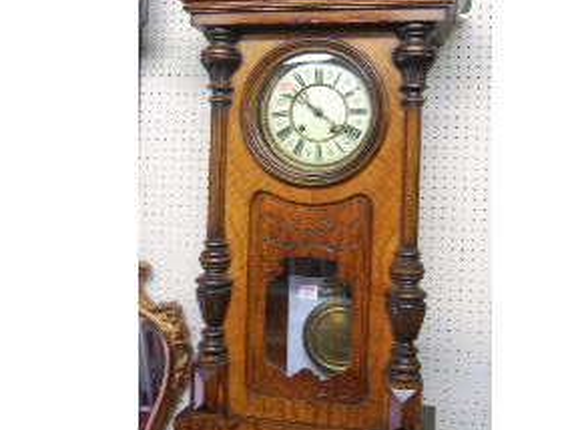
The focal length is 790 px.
**Question:** Is it the case that the clock case is closer to the camera than the point at 155,15? (yes/no)
**Answer:** Yes.

**Question:** At what distance from the camera does the turned column at pixel 408,262 appear?
**Answer:** 4.0 ft.

**Question:** Is the convex glass over dial or is the point at 169,197 the farther one from the camera?
**Answer:** The point at 169,197.

**Question:** the depth at the point at 470,107?
**Answer:** 4.9 ft.

**Question:** What distance is the point at 283,93 from the camera at?
**Answer:** 4.2 ft.

